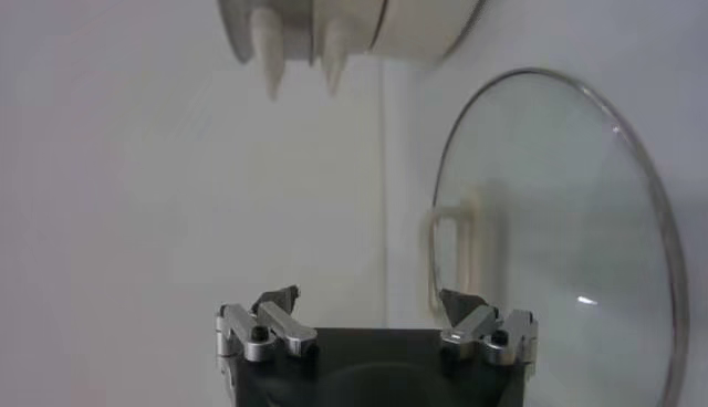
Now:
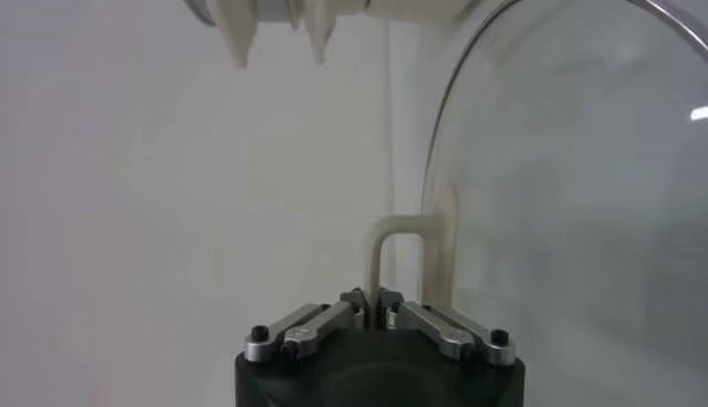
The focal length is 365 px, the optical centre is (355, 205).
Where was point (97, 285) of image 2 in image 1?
[127, 272]
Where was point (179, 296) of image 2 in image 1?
[199, 281]
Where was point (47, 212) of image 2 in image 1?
[81, 208]
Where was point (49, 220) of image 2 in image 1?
[83, 215]
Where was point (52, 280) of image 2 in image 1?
[87, 267]
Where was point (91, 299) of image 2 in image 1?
[121, 283]
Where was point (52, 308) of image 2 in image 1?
[88, 291]
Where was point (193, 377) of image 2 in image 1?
[212, 351]
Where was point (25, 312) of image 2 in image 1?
[65, 295]
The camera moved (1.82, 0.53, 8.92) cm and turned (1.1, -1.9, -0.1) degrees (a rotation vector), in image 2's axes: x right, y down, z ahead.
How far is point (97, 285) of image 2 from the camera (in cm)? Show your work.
Same point in image 1: (127, 272)
Lens distortion: small
With the camera's turn undone = (127, 272) rotated by (-1.1, 1.9, 0.1) degrees = (143, 277)
Disparity in x = 143 - 97 = 46 px
Pixels from centre = 143 - 355 = -212 px
Depth = (focal length * move right - pixels from centre * move ahead) / disparity = (365 * 1.82 - (-212) * 8.92) / 46 = (664.3 - (-1891.04)) / 46 = 2555.34 / 46 = 55.6 cm
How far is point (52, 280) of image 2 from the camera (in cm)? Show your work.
Same point in image 1: (87, 267)
Lens distortion: small
With the camera's turn undone = (87, 267) rotated by (-1.1, 1.9, 0.1) degrees = (104, 272)
Disparity in x = 104 - 52 = 52 px
Pixels from centre = 104 - 355 = -251 px
Depth = (focal length * move right - pixels from centre * move ahead) / disparity = (365 * 1.82 - (-251) * 8.92) / 52 = (664.3 - (-2238.92)) / 52 = 2903.22 / 52 = 55.8 cm
